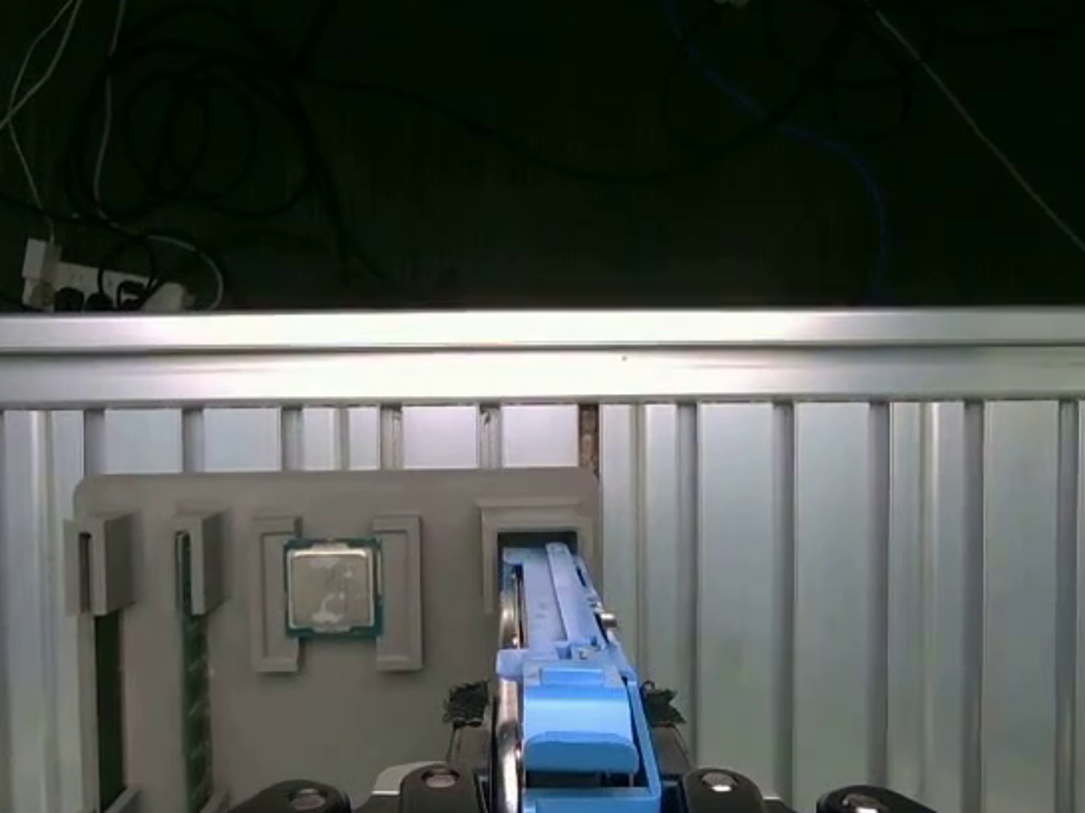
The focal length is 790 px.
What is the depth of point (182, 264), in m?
1.135
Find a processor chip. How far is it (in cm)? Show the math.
Location: (331, 574)
Endpoints: (332, 541), (332, 634)
Apparent size = 634 − 541 = 93 px
Real size ≈ 3.5 cm
Depth = focal length × real size ÷ apparent size = 790 × 3.5 ÷ 93 = 29.7 cm
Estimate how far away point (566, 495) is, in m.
0.306
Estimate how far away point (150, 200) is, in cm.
113.2
